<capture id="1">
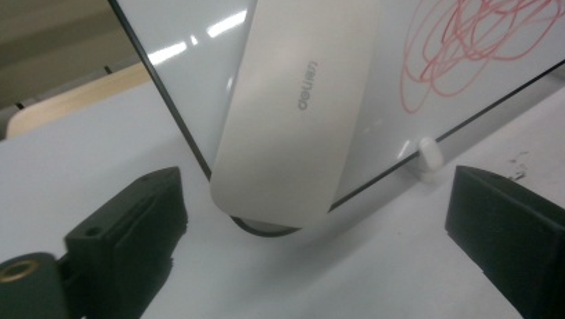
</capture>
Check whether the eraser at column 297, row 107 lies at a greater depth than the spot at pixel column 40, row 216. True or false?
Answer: False
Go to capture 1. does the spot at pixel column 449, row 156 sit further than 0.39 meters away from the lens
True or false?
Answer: False
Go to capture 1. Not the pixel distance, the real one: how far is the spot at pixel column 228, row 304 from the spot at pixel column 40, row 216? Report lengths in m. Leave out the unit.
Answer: 0.183
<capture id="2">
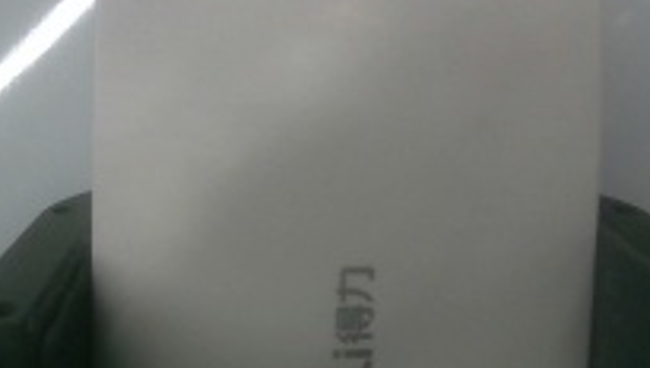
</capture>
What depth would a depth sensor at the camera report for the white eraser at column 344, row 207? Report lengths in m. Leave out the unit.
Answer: 0.080
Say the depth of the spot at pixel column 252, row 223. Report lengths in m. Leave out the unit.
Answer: 0.080
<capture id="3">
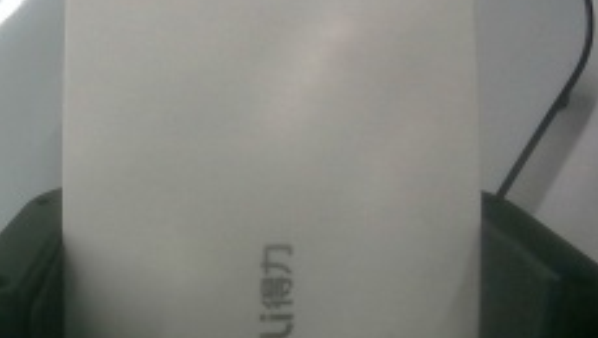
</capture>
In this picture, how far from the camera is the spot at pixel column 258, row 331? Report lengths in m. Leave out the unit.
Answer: 0.081
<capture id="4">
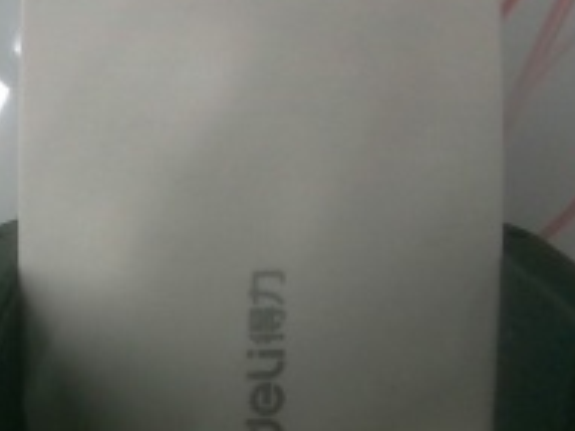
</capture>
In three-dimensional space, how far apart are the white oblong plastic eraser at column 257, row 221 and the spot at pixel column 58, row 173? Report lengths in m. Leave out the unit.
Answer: 0.025
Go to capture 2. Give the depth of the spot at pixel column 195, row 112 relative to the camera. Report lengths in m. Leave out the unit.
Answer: 0.080
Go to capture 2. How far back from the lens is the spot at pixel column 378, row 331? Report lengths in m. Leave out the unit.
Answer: 0.080
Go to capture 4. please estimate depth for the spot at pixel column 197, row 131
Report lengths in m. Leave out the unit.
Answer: 0.080
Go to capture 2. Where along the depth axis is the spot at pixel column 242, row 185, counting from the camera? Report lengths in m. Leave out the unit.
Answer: 0.080
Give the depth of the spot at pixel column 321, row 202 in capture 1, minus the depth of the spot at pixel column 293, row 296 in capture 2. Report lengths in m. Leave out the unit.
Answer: 0.067
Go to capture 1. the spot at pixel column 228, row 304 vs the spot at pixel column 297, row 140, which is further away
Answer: spot at pixel column 228, row 304
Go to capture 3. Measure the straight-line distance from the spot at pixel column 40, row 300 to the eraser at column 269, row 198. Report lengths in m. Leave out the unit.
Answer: 0.034
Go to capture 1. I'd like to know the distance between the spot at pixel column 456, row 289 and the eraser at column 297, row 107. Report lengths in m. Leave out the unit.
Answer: 0.134
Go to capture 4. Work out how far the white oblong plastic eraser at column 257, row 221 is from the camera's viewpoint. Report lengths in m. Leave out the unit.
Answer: 0.082
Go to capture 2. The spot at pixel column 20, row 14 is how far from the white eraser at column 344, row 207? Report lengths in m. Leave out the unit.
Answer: 0.058
